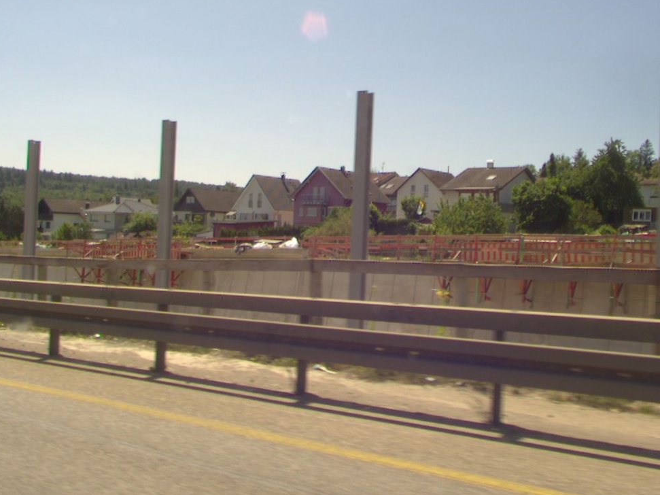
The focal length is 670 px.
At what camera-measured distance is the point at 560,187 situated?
3032 inches

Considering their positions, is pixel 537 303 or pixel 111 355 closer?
pixel 111 355

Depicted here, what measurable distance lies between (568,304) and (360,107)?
21.3m

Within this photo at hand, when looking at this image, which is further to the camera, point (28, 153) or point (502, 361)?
point (502, 361)

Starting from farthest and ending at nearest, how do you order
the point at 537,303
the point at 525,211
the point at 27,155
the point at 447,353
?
the point at 525,211, the point at 447,353, the point at 537,303, the point at 27,155

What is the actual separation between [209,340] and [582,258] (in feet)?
84.1

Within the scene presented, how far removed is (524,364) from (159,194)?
2107 cm

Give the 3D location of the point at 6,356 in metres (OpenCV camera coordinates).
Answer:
(-4.03, 1.31, 8.58)

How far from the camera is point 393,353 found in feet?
112

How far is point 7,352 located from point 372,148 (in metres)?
6.46

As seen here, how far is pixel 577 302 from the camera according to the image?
29.4 metres

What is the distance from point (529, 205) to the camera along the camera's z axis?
76.3 metres

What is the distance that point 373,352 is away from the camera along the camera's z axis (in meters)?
34.8

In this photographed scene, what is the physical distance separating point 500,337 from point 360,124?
22.7 feet

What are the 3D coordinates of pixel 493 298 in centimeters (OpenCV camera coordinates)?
(788, 232, 3166)

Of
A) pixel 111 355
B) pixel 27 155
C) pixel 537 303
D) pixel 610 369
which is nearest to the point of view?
pixel 111 355

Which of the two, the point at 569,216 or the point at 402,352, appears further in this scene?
the point at 569,216

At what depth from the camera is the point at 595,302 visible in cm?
2902

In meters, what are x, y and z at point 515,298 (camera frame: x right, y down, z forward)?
(8.75, 2.30, 31.08)

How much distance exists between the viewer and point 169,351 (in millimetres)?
8791

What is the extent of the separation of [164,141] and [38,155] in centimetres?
496

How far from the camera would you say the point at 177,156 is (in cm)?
1456

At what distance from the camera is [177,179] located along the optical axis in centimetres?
1469
